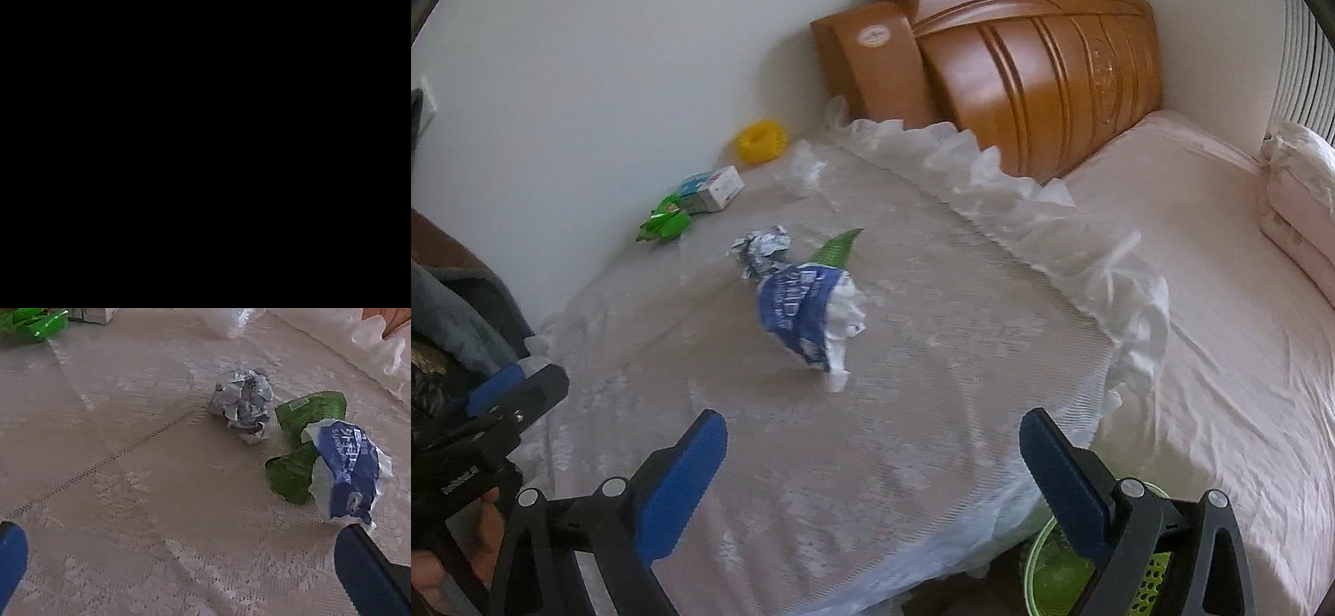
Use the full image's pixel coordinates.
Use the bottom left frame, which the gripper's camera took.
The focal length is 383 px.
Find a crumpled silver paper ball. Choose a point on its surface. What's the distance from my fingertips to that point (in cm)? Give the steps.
Where the fingertips would meet: at (179, 527), depth ≈ 13.1 cm
Crumpled silver paper ball: at (243, 399), depth ≈ 29.6 cm
Forward = object depth − fingertip depth = 29.6 − 13.1 = 16.5 cm
Right of the fingertips ≈ 5.0 cm
Down from the fingertips ≈ -5.7 cm
Total distance = √(forward² + right² + down²) = √(16.5² + 5.0² + (-5.7)²) = 18.2 cm
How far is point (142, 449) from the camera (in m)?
0.309
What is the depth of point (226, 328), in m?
0.413
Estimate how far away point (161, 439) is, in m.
0.318
